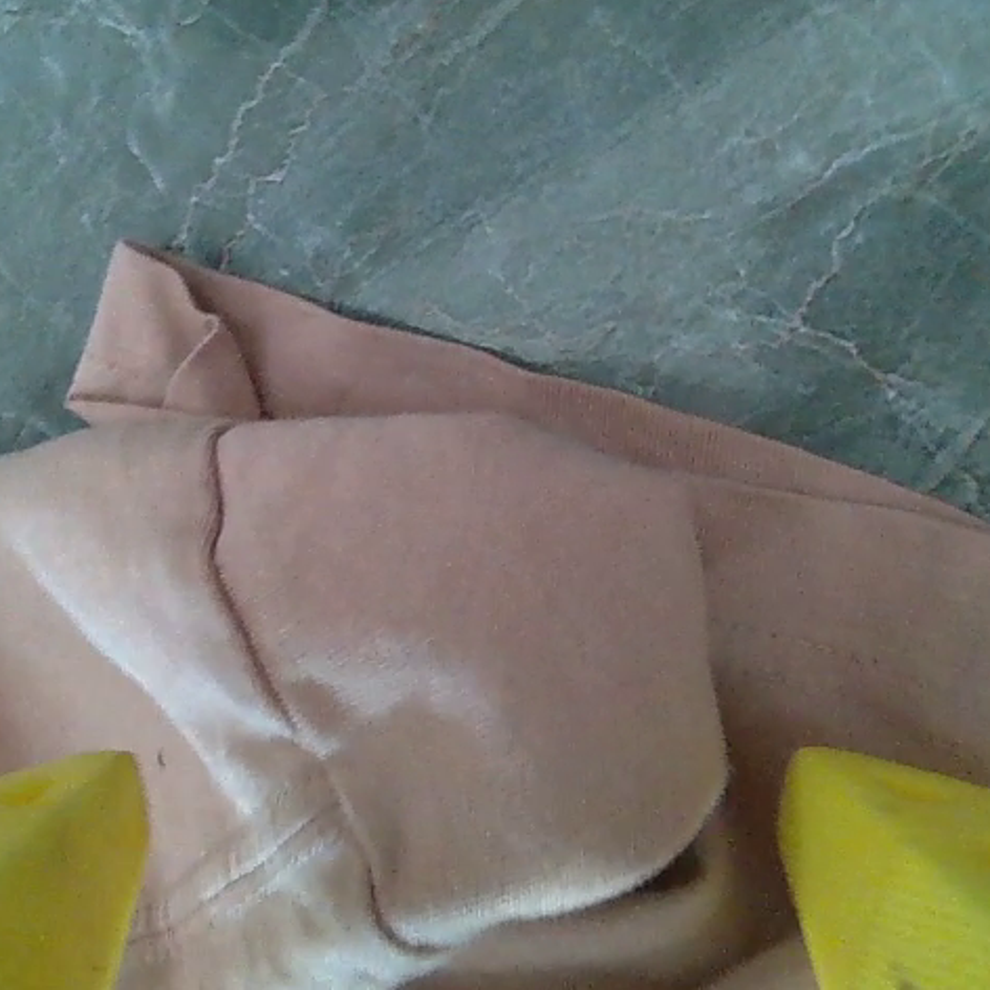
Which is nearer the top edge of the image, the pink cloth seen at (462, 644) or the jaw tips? the pink cloth seen at (462, 644)
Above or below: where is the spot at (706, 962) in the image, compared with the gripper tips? below
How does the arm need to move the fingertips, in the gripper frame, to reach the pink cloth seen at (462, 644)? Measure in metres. 0.000 left, 0.019 up, 0.002 forward
